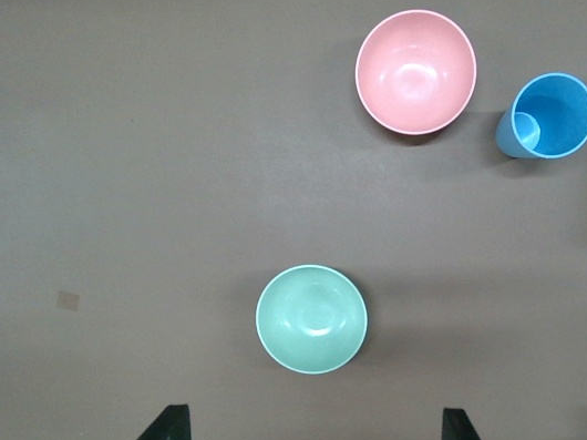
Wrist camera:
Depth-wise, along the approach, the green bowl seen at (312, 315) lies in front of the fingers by forty centimetres.
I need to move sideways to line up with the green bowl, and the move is three centimetres left.
